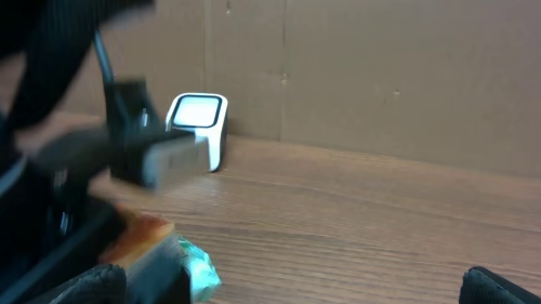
[request] What distance separates the spot at pixel (235, 275) from the camera, in inches? Leave out the unit.
[reply] 13.7
[request] The spot at pixel (277, 144) and the spot at pixel (466, 225): which one is nearer to the camera?
[reply] spot at pixel (466, 225)
[request] How far off is the spot at pixel (192, 63) from whoever took this picture, in inches? Leave out the unit.
[reply] 25.7
[request] Which of the two, the spot at pixel (256, 4) or the spot at pixel (493, 220), is further from the camera?
[reply] spot at pixel (256, 4)
[request] Is the spot at pixel (330, 209) nearer than 10 inches to the camera or not? Answer yes or no.
[reply] No.
